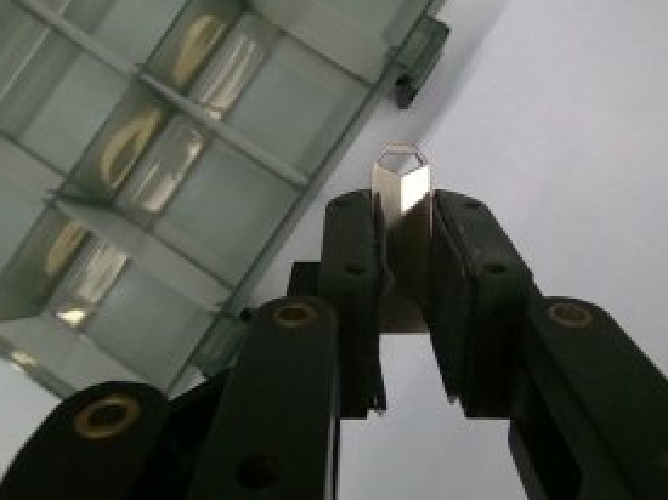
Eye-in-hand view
> Checking: how far is the surface at 370,100 from my camera right now (m)? No need to be exact.
0.16 meters
> What's the range from the camera to the surface at 132,88 (m)? No need to be exact.
0.17 meters
> Is the surface at 397,440 nearer than 0.16 meters to the camera or not?
No
> Check whether the distance from the camera to the surface at 74,309 exceeds 0.38 meters.
No
> Estimate how far from the lens the surface at 567,35 is. [m] No need to be exact.
0.20 meters
> If I'm looking through this camera, how far away is the surface at 610,105 (m)? No need to be exact.
0.20 meters
